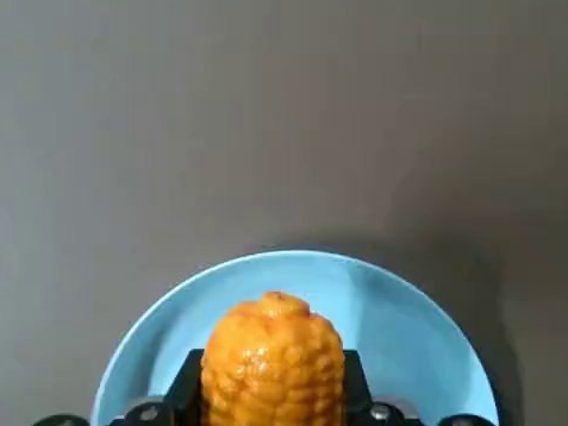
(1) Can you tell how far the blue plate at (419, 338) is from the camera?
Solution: 0.210 meters.
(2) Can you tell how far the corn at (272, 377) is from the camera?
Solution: 0.117 meters.
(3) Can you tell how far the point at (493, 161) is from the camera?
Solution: 0.210 meters.
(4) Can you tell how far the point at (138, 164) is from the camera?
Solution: 0.217 meters.
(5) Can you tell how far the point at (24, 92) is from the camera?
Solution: 0.216 meters.
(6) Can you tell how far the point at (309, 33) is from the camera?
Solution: 0.209 meters.
